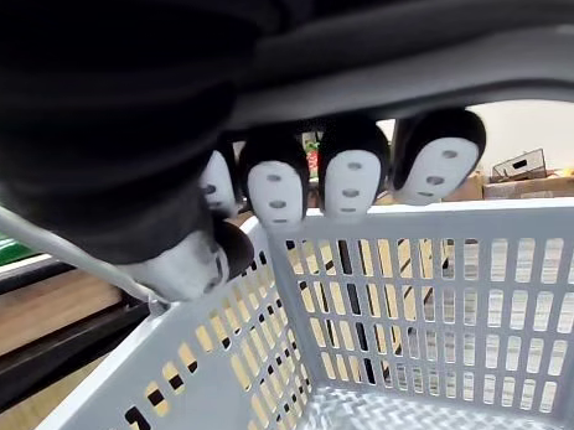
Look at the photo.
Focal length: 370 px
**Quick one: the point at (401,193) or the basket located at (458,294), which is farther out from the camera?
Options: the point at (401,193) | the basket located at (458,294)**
the basket located at (458,294)

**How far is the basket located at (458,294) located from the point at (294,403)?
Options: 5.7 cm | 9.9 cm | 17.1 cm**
17.1 cm

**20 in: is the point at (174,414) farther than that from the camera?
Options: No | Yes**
No

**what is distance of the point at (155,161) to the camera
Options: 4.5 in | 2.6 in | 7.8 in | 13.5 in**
2.6 in

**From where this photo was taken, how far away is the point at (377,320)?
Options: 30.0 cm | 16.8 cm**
30.0 cm

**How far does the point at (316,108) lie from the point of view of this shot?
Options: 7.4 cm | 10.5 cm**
7.4 cm

